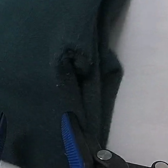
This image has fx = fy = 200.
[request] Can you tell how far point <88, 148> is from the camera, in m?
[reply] 0.082 m
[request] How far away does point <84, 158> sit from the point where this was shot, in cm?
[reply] 7.6 cm
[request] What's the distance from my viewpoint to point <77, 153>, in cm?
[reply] 8.0 cm
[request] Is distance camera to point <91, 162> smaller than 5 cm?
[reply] No
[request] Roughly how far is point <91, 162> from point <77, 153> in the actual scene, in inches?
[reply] 0.3 in
